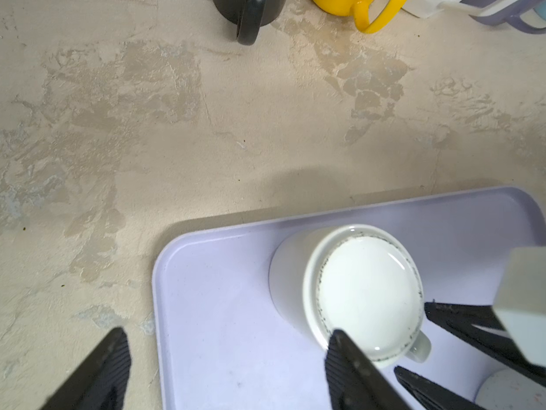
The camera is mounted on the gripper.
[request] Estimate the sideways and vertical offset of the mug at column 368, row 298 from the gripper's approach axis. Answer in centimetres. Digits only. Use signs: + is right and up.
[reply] 8.7, -5.6
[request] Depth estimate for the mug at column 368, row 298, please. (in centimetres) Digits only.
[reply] 18.2
